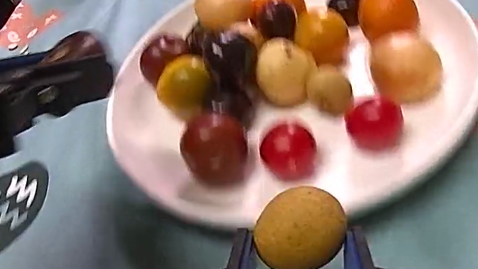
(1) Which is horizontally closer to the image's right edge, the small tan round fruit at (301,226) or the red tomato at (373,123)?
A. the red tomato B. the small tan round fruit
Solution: A. the red tomato
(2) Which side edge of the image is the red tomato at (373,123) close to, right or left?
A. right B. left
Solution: A. right
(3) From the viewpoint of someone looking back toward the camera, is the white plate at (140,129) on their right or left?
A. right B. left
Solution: A. right
